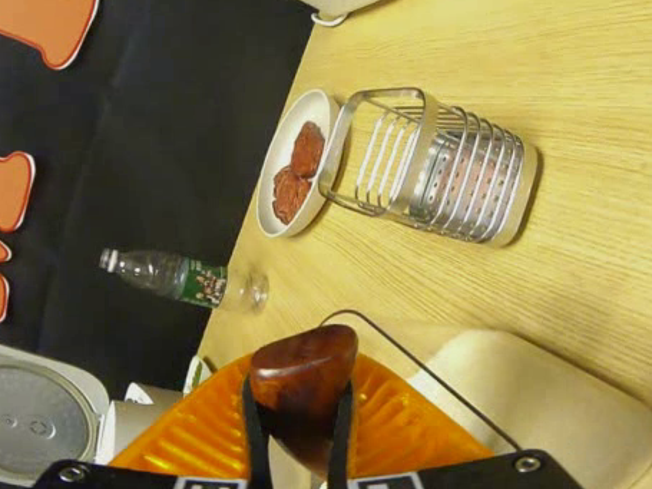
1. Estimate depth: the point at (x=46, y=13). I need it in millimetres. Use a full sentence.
The distance between the lens and the point at (x=46, y=13) is 557 mm.
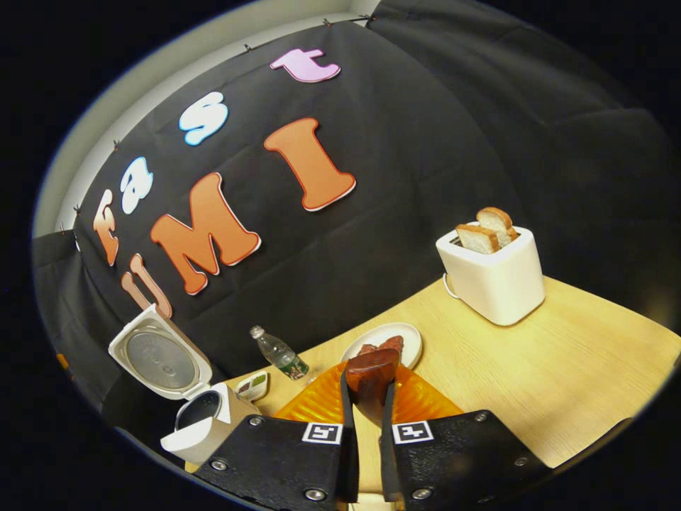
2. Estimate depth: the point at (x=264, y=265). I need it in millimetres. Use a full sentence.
The distance between the lens and the point at (x=264, y=265) is 653 mm.
